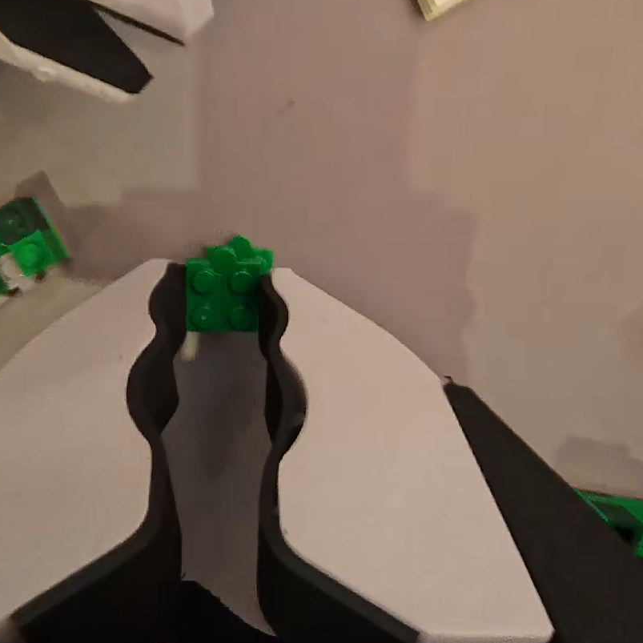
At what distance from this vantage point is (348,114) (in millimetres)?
153

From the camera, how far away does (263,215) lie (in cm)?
15.4

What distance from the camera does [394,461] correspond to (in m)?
0.084

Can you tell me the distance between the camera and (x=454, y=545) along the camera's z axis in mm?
74

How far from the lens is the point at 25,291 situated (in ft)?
0.489

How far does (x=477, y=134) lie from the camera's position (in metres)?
0.158

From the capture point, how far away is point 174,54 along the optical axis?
14.4 centimetres
